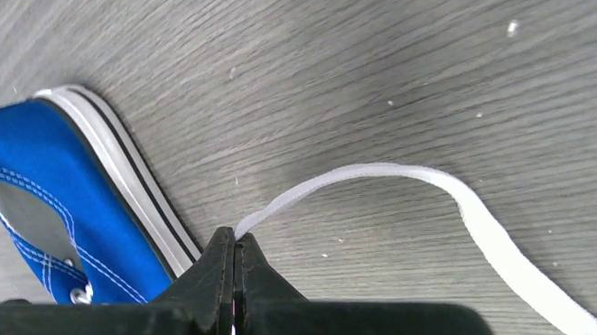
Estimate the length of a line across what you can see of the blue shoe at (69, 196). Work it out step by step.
True size ≈ 8.0 cm
Edges: (17, 248), (129, 138)
Size in the image = √((129 - 17)² + (248 - 138)²) = 157 px
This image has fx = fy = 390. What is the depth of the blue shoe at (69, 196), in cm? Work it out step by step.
Depth = focal length · true size / size in the image = 390 · 8.0 / 157 = 19.9 cm
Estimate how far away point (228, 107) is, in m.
0.166
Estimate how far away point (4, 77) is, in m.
0.255
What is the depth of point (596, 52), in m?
0.097
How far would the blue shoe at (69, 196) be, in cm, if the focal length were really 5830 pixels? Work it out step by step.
Depth = focal length · true size / size in the image = 5830 · 8.0 / 157 = 297.1 cm
